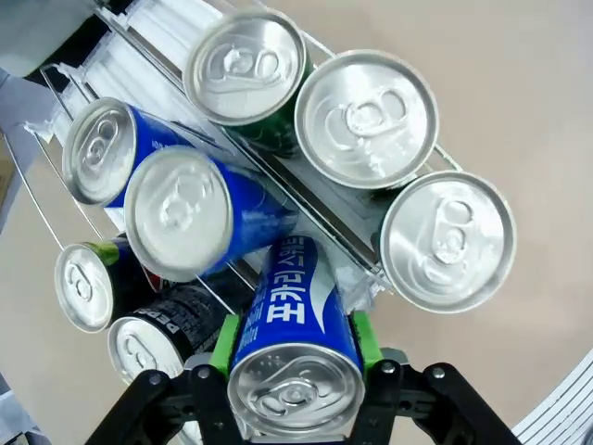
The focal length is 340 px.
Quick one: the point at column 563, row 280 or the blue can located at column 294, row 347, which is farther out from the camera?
the point at column 563, row 280
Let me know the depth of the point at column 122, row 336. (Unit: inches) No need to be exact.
6in
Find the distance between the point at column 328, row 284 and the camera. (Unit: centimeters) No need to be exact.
15cm
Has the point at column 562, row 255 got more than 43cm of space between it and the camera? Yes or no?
no
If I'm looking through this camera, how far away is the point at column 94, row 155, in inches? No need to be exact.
5in
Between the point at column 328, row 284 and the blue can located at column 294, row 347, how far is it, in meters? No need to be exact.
0.06m
